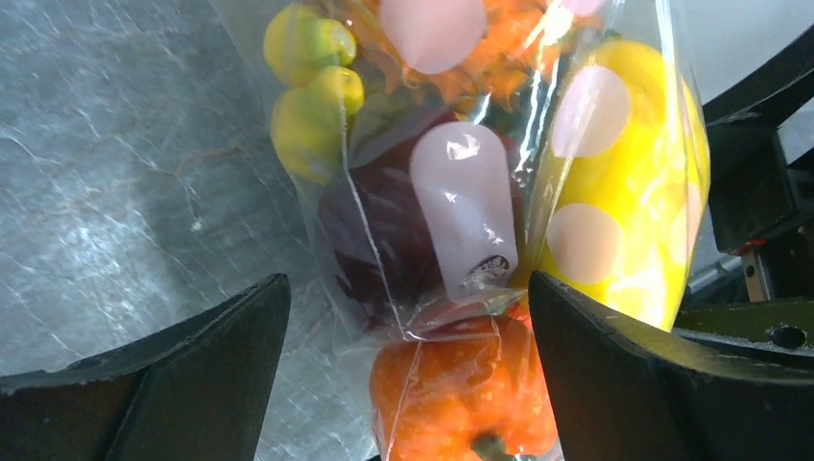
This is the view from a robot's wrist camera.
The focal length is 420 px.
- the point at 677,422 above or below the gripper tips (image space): below
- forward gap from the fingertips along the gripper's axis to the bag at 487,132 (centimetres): 2.0
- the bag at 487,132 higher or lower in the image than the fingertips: higher
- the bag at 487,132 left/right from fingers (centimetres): 2.4 right
